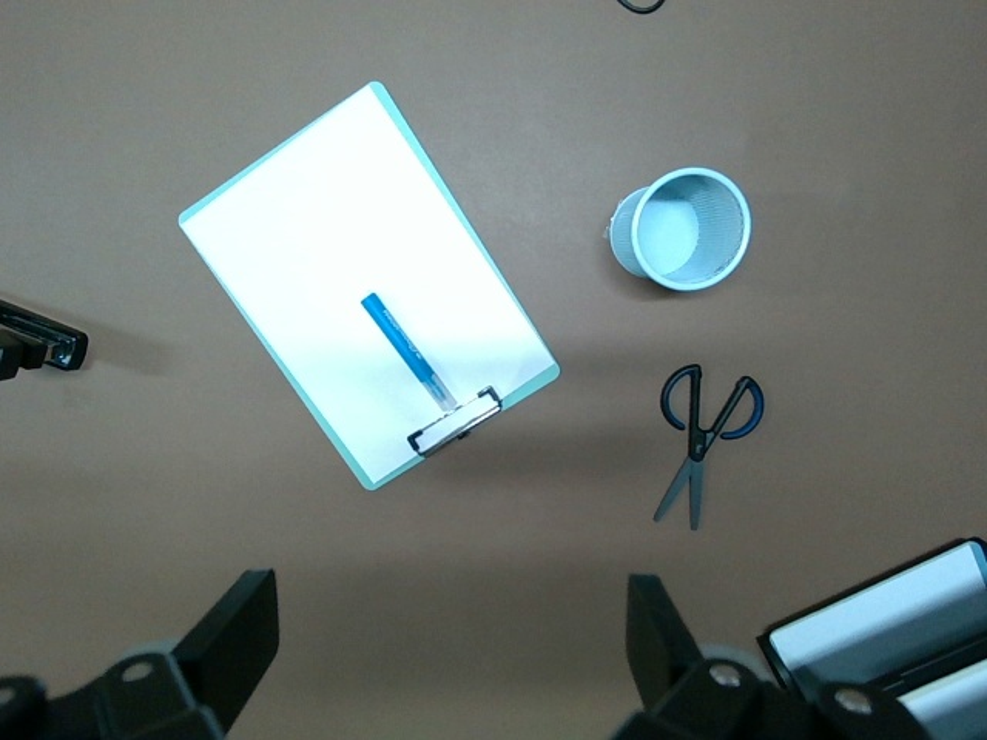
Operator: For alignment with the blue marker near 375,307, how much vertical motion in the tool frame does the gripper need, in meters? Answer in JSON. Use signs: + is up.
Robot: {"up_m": 0.074}
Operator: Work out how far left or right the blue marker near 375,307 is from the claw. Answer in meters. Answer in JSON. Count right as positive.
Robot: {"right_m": -0.095}
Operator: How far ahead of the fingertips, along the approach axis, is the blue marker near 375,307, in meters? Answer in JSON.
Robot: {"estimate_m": 0.385}
